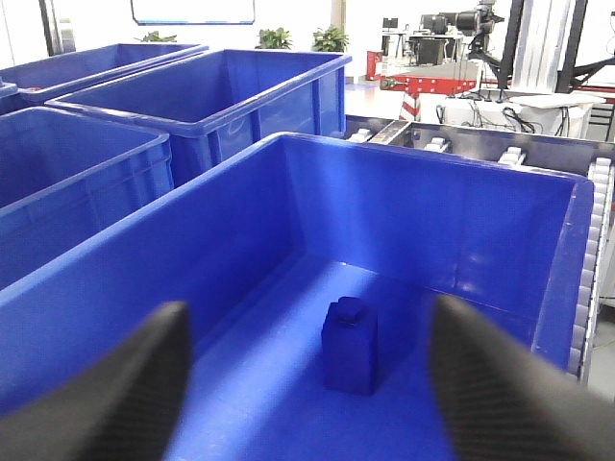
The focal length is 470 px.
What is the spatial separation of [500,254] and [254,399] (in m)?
0.292

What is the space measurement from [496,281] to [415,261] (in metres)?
0.091

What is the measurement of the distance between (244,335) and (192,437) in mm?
125

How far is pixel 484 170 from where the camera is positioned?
47.6cm

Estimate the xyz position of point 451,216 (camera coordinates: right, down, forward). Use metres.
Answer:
(0.154, 0.002, 0.517)

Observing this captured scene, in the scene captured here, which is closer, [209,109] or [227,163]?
[227,163]

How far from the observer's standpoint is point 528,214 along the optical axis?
0.474 m

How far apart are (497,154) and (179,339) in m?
0.959

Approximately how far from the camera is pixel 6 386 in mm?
347

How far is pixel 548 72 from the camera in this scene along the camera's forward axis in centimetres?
195.0

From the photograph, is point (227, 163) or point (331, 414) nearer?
point (331, 414)

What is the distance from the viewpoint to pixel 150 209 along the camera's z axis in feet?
1.426

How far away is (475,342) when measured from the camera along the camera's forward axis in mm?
94

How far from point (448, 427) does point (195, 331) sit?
1.457ft

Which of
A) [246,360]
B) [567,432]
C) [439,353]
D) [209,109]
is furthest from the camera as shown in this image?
[209,109]

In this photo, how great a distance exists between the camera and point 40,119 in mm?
771

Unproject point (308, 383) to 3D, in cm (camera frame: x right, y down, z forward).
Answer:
(0.0, 16.3, 46.1)

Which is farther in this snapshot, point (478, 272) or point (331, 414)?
point (478, 272)

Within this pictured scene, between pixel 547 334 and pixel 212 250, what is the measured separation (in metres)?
0.334

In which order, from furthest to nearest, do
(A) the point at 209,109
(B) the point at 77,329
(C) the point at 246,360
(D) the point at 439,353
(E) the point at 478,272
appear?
(A) the point at 209,109
(E) the point at 478,272
(C) the point at 246,360
(B) the point at 77,329
(D) the point at 439,353

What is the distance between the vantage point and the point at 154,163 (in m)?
0.621

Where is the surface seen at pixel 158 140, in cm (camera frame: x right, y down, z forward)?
(-19.4, -9.6, 61.6)

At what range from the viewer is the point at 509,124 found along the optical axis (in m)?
1.558
